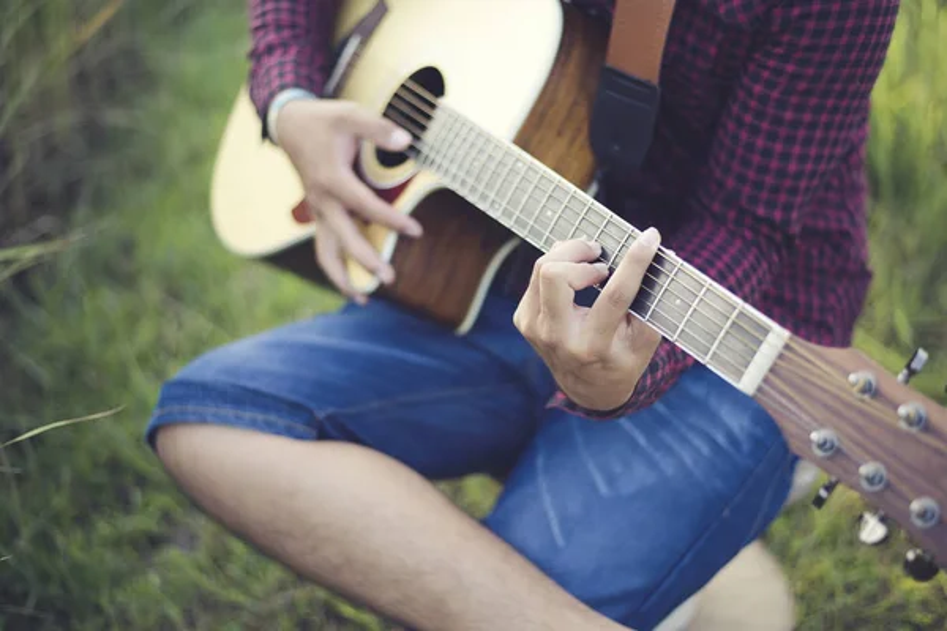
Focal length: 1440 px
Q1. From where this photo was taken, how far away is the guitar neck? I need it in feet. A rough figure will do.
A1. 5 feet

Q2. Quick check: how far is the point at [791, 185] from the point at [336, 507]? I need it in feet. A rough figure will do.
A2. 2 feet

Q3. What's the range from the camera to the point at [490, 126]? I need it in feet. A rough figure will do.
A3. 5 feet

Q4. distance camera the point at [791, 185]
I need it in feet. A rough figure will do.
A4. 5 feet

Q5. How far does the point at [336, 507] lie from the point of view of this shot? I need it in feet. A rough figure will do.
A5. 5 feet

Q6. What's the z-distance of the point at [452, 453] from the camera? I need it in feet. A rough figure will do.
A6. 5 feet

